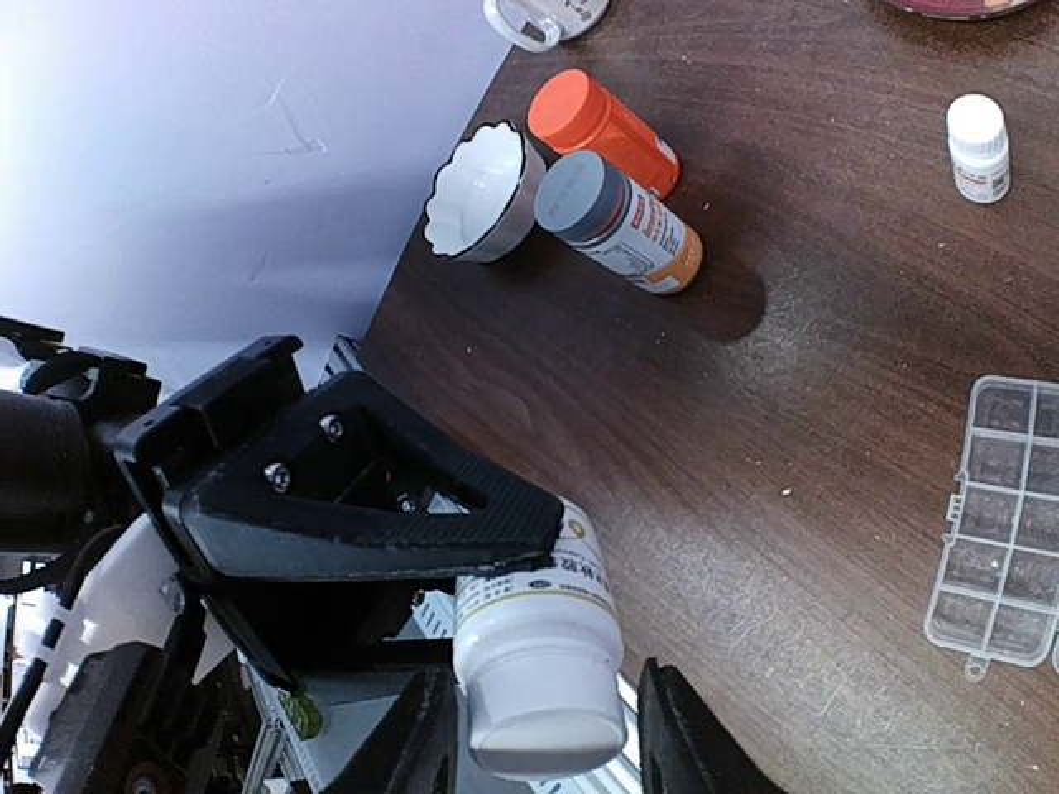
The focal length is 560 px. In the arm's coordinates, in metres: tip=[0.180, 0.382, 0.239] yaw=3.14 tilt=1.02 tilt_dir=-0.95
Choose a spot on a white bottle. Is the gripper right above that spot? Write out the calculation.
White bottle: pixel (538, 649)
Going straight down, the gripper lands at: (546, 693)
Offset right in the image ≈ 0.003 m
Offset up in the image ≈ 0.009 m
Image right, in the arm's axes = (cos(yaw), sin(yaw)) = (cos(3.14), sin(3.14)) = (-1.000, 0.002)
Image up, in the arm's axes = (-sin(yaw), cos(yaw)) = (-0.002, -1.000)
Move = offset right × image right + offset up × image up = 0.003 × (-1.000, 0.002) + 0.009 × (-0.002, -1.000) = (-0.003, -0.009) m
Goal = tip + move = (0.180, 0.382) + (-0.003, -0.009) = (0.177, 0.373) m
Length of the move = √((-0.003)² + (-0.009)²) = 0.009 m
Lined up (within 0.02 m)? 0.009 < 0.02, so yes
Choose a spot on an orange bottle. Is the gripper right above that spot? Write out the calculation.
Orange bottle: pixel (575, 114)
Going straight down, the gripper lands at: (546, 693)
Offset right in the image ≈ -0.068 m, ignoring height (the point only appears right of the landing spot because of the viewpoint)
Offset up in the image ≈ 0.280 m
Image right, in the arm's axes = (cos(yaw), sin(yaw)) = (cos(3.14), sin(3.14)) = (-1.000, 0.002)
Image up, in the arm's axes = (-sin(yaw), cos(yaw)) = (-0.002, -1.000)
Move = offset right × image right + offset up × image up = -0.068 × (-1.000, 0.002) + 0.280 × (-0.002, -1.000) = (0.067, -0.280) m
Goal = tip + move = (0.180, 0.382) + (0.067, -0.280) = (0.247, 0.102) m
Length of the move = √(0.067² + (-0.280)²) = 0.288 m
Lined up (within 0.02 m)? 0.288 ≥ 0.02, so no
